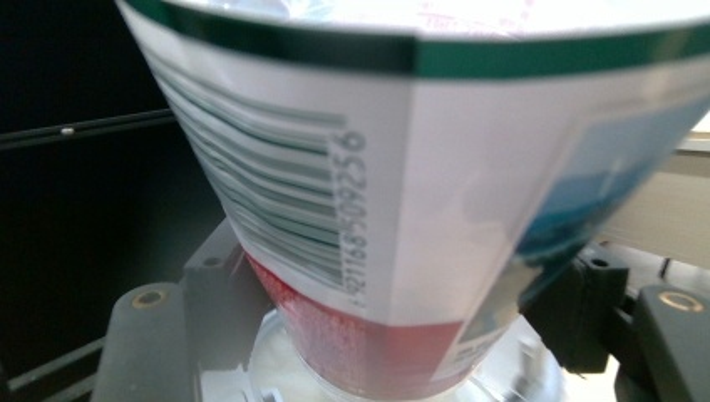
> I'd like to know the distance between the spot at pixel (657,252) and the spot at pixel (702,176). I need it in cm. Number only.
36
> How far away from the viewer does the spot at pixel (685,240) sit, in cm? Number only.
143
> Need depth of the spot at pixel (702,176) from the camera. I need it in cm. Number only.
133
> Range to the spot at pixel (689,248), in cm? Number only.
142
